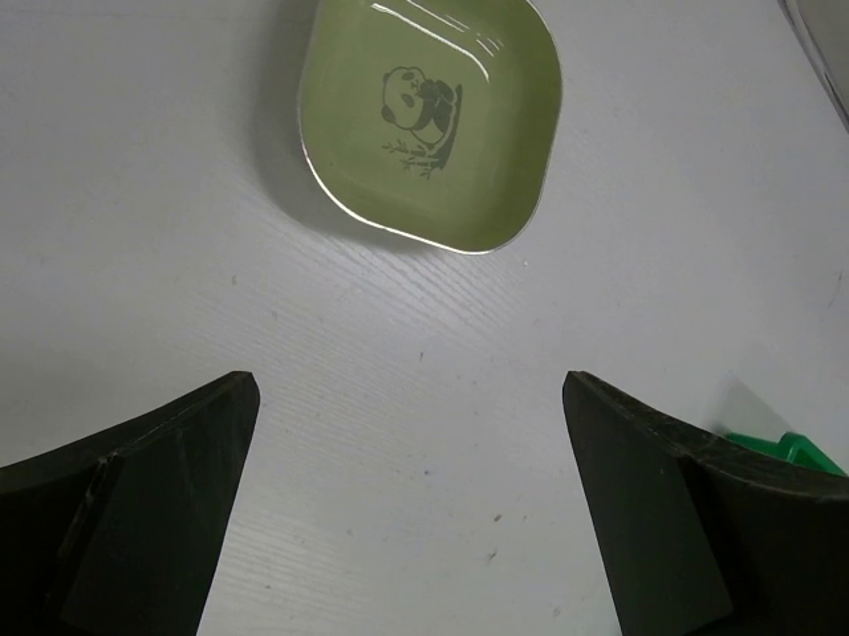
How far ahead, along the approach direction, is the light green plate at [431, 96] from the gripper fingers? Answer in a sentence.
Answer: I'd say 19.9 cm.
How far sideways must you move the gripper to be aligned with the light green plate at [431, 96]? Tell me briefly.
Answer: 0.9 cm right or so.
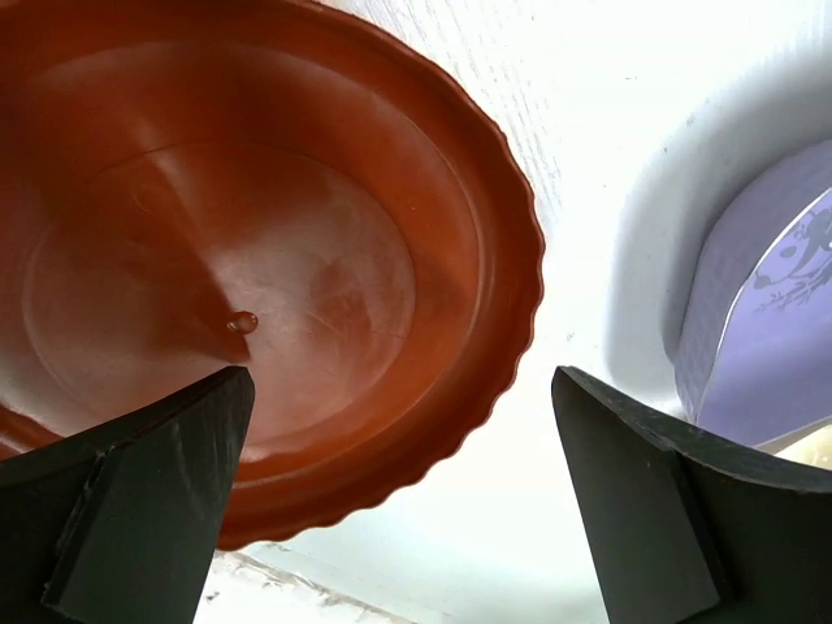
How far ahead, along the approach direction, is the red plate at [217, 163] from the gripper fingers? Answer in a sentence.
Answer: I'd say 2.2 cm.
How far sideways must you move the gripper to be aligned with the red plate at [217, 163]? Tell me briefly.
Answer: 4.1 cm left or so.
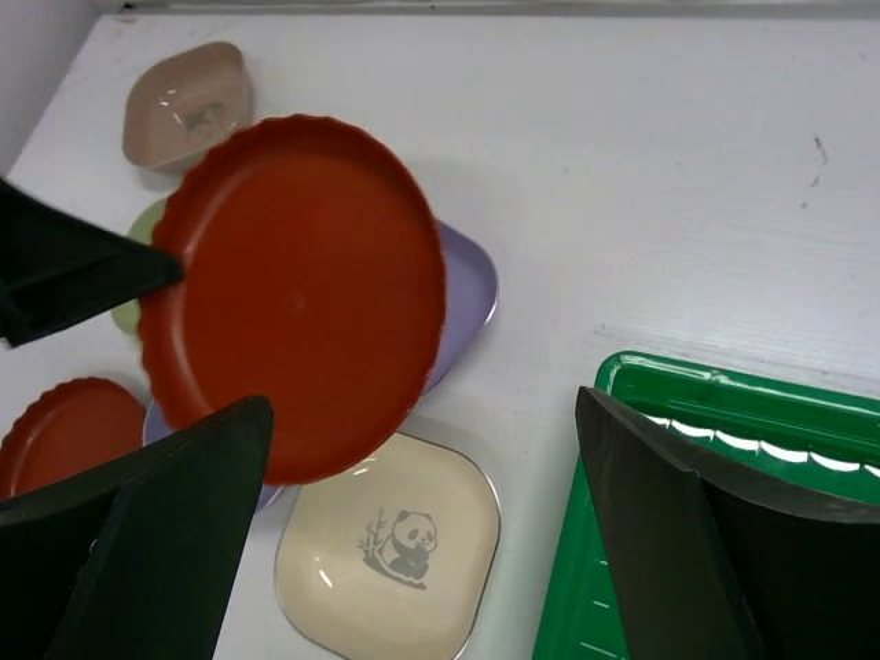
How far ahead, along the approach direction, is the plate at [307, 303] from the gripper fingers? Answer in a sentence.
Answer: I'd say 8.9 cm.
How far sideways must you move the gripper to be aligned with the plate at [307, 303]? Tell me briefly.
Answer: 5.6 cm left or so.
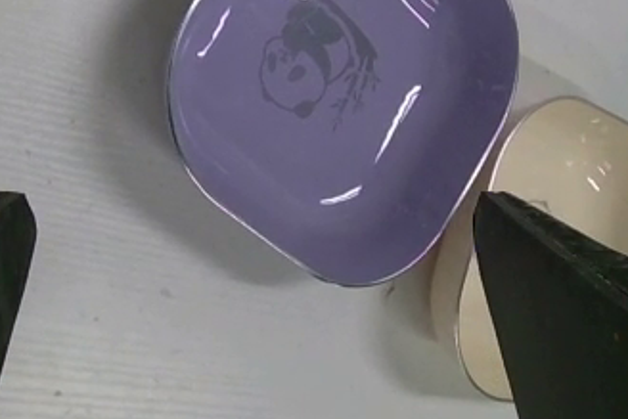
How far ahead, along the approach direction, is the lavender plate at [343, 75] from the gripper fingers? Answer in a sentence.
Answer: I'd say 13.0 cm.
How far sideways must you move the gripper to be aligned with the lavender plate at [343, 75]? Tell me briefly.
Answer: 3.3 cm right or so.
